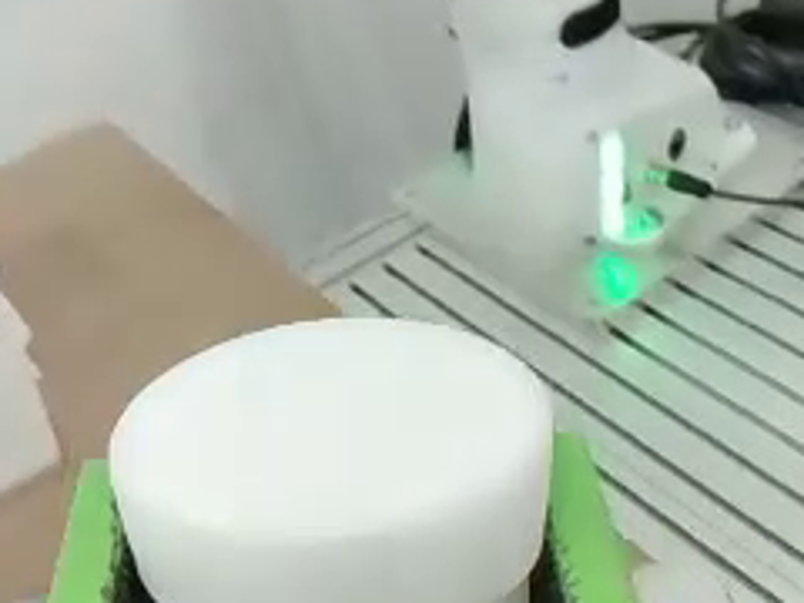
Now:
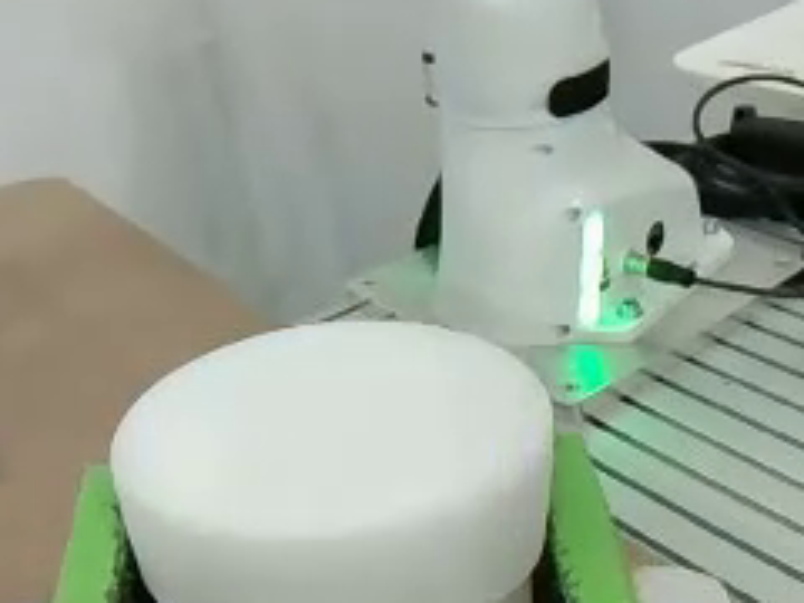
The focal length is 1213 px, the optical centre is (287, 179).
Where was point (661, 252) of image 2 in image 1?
[681, 160]
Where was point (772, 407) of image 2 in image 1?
[785, 317]
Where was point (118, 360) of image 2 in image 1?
[166, 335]
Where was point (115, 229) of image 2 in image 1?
[161, 188]
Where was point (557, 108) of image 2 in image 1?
[570, 40]
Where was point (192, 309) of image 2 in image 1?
[231, 278]
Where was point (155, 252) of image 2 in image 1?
[198, 214]
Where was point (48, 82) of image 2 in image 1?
out of view
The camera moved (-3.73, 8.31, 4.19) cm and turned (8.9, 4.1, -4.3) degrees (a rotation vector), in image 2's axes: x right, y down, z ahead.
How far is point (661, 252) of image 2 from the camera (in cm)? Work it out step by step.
Same point in image 1: (681, 160)
Lens distortion: too large to triangulate
Depth by eye ≈ 77.0 cm
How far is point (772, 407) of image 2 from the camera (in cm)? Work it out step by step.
Same point in image 1: (785, 317)
Lens distortion: too large to triangulate
Depth by eye ≈ 66.1 cm
